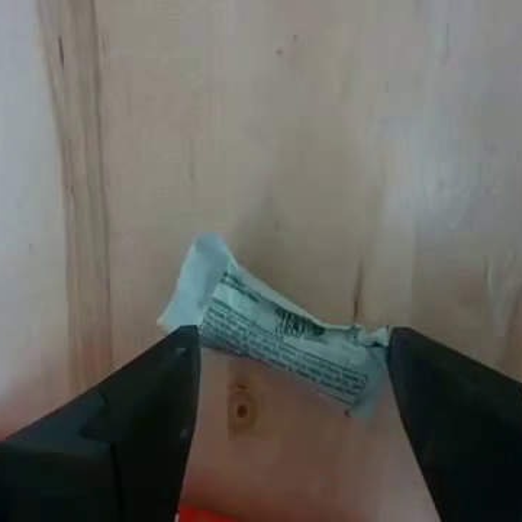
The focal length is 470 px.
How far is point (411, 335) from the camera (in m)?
0.101
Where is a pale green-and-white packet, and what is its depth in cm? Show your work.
Pixel: (254, 325)
Edge pixels: (179, 276), (385, 372)
Apparent size = √((385 - 179)² + (372 - 276)²) = 227 px
Real size ≈ 5.4 cm
Distance from the camera = focal length · real size / apparent size = 470 · 5.4 / 227 = 11.2 cm
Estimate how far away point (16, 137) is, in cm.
12.0
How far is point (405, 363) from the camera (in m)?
0.096
